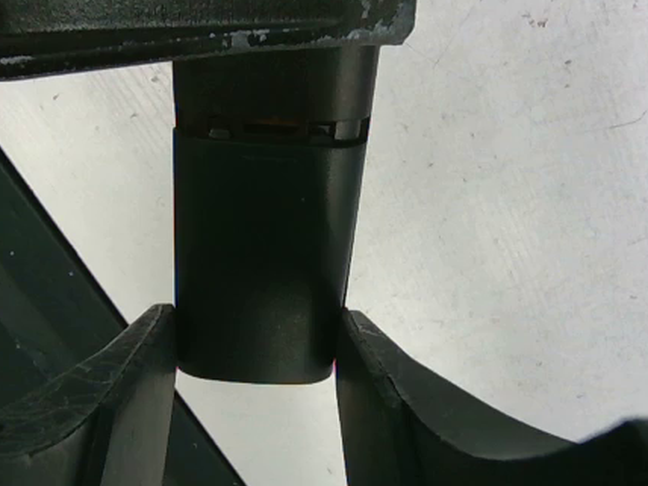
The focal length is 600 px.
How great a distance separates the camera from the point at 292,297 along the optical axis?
140 millimetres

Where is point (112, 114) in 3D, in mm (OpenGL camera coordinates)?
(-107, 65, -294)

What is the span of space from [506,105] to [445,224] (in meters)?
0.069

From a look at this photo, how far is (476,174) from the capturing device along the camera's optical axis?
1.049 ft

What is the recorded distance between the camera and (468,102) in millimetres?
303

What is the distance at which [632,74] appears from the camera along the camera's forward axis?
30.3 centimetres

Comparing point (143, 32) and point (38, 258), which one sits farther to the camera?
point (38, 258)

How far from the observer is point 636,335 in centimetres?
36.9

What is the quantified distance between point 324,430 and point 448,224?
158 millimetres

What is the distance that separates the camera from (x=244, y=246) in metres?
0.135

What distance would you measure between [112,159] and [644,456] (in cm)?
30.2

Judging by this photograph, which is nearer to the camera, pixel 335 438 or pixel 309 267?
pixel 309 267

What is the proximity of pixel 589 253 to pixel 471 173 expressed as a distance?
8.5 cm

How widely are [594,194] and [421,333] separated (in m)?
0.121

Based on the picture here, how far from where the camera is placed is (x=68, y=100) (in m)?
0.289

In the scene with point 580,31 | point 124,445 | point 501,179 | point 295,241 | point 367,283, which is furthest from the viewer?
point 367,283

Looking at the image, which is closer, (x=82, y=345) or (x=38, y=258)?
(x=38, y=258)

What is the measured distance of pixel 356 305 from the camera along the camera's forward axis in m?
0.350

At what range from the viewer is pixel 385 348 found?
0.113 metres

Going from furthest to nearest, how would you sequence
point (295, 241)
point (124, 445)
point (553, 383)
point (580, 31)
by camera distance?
1. point (553, 383)
2. point (580, 31)
3. point (295, 241)
4. point (124, 445)

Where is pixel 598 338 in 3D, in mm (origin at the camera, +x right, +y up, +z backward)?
(162, -57, -368)

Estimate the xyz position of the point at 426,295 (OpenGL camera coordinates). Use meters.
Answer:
(0.058, -0.030, -0.349)

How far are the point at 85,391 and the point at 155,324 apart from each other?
0.122 feet
